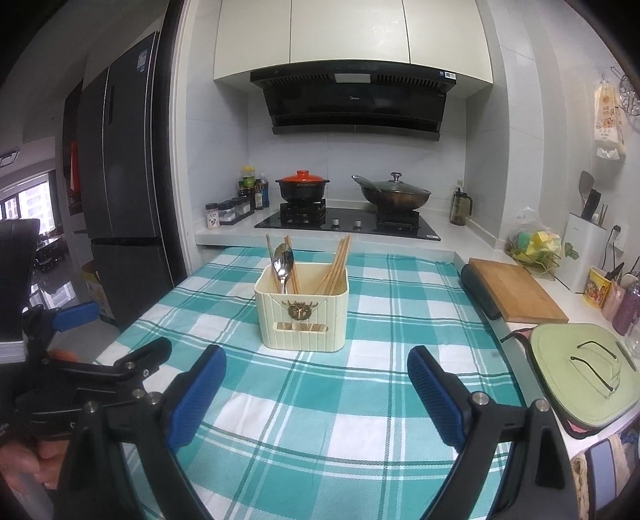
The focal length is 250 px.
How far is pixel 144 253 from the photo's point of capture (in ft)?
3.175

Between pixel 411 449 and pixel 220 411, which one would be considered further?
pixel 220 411

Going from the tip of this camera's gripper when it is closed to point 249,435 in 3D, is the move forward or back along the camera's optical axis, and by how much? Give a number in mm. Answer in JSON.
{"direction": "forward", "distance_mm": 149}

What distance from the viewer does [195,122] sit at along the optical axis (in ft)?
2.558

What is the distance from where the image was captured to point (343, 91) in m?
0.890

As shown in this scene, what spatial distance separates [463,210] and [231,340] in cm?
119.0

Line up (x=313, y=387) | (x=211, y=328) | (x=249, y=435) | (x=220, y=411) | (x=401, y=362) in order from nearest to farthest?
(x=249, y=435)
(x=220, y=411)
(x=313, y=387)
(x=401, y=362)
(x=211, y=328)

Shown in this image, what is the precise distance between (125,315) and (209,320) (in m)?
1.262

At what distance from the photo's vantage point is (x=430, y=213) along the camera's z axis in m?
1.224

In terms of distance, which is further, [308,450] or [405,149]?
[405,149]

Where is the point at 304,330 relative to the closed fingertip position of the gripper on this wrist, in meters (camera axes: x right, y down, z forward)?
(-0.020, 0.057, 0.288)

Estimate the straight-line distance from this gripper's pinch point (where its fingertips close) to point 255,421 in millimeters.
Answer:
258

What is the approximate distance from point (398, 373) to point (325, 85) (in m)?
1.155

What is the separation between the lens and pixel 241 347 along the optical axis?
0.443m

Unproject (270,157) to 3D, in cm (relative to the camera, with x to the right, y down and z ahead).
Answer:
(-26.0, -68.6, 128.1)

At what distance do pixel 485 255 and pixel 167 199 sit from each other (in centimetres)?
120.9

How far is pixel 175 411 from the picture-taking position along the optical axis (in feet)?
0.219

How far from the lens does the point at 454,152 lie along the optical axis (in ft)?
3.446

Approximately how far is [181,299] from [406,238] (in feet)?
2.524

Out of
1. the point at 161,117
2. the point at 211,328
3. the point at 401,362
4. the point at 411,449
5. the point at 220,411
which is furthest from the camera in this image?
the point at 161,117

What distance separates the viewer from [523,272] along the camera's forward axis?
0.550m

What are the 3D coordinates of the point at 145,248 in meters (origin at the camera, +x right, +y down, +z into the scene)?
(-0.808, -0.134, 0.954)

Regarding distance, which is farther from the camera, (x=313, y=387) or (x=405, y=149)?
(x=405, y=149)

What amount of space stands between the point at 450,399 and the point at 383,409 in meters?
0.292

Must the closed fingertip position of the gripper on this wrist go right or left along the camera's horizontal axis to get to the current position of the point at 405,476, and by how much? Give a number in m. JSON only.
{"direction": "right", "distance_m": 0.111}

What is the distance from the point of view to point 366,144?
1152 mm

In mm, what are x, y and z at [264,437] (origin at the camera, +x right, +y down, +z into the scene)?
(-70, 220, 277)
